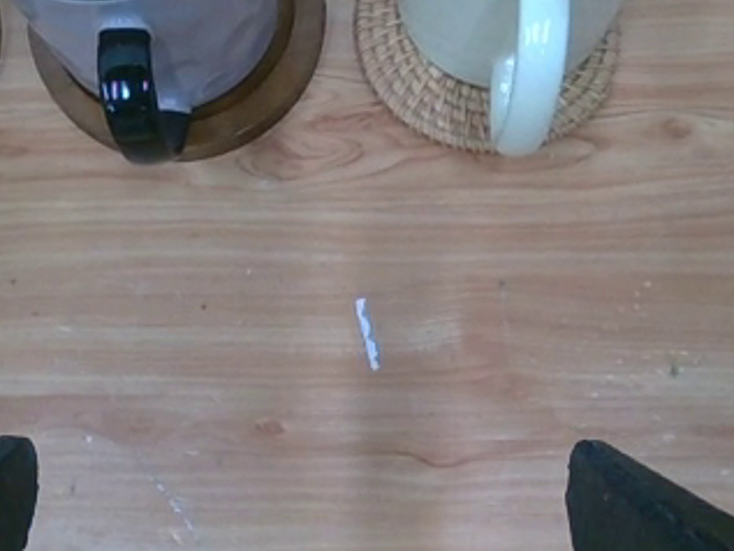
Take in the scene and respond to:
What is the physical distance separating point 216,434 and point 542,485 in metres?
0.11

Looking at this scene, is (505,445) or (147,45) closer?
(147,45)

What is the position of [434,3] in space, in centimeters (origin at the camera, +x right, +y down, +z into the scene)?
(2.2, -8.8, 30.0)

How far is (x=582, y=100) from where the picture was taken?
335mm

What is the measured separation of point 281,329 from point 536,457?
0.10 metres

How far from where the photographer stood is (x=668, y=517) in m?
0.11

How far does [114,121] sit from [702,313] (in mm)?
208

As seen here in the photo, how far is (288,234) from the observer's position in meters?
0.33

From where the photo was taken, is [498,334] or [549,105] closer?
[549,105]

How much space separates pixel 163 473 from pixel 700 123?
231 mm

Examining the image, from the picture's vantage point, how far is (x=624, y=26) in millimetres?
346

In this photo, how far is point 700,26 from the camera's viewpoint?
347 mm

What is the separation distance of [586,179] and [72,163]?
18.8 centimetres

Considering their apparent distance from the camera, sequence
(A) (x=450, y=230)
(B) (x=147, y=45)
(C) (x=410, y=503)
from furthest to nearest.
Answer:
(A) (x=450, y=230)
(C) (x=410, y=503)
(B) (x=147, y=45)

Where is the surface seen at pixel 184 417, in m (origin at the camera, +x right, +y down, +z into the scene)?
(-0.064, 0.050, 0.311)

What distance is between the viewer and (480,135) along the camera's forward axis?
328 millimetres

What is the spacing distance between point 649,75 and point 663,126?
0.80 inches

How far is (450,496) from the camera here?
0.30 meters

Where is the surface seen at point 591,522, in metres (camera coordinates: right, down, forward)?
(0.035, 0.038, 0.137)

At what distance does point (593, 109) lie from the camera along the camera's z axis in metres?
0.34

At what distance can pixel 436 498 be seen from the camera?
11.97 inches

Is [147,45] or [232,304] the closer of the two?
[147,45]

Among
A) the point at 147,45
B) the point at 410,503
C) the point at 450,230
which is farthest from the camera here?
the point at 450,230
